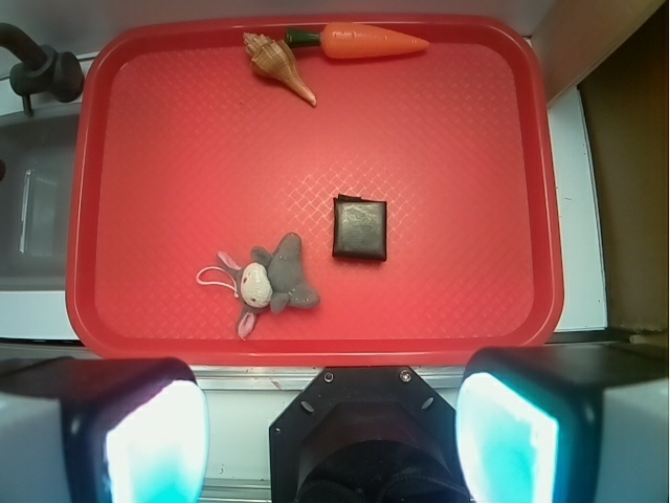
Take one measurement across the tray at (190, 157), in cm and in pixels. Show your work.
Physical size ~ 41.6 cm
Edge pixels: (73, 189), (554, 189)
Apparent size = 554 - 73 = 481 px
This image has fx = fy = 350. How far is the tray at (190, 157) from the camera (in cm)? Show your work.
Distance = focal length * physical size / apparent size = 350 * 41.6 / 481 = 30.3 cm
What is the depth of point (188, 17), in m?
0.308
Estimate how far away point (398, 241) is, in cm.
29.0
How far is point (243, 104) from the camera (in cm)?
30.9
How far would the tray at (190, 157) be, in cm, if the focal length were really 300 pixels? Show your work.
Distance = focal length * physical size / apparent size = 300 * 41.6 / 481 = 25.9 cm
